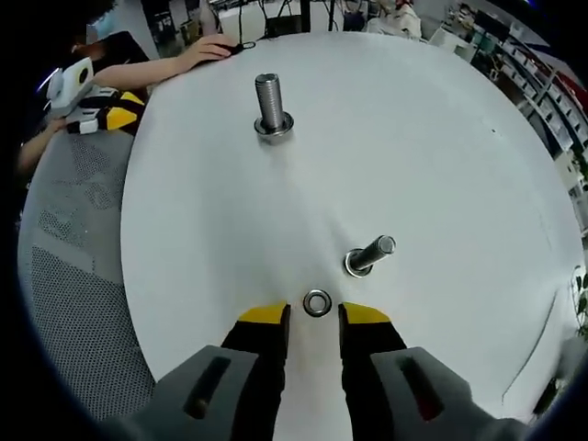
A gripper closing on the washer needs an opening of about two centimetres.
A straight line from the small threaded stud seen at x=370, y=254 to the larger stud seen at x=272, y=107 would be fourteen centimetres long.
The distance separating the white round table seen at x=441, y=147 and the washer seen at x=317, y=302 is roughly twenty-two centimetres.
Looking at the small threaded stud seen at x=370, y=254 and the larger stud seen at x=272, y=107, the camera sits closer to the small threaded stud.
Seen from the camera, the washer lies at a depth of thirteen centimetres.
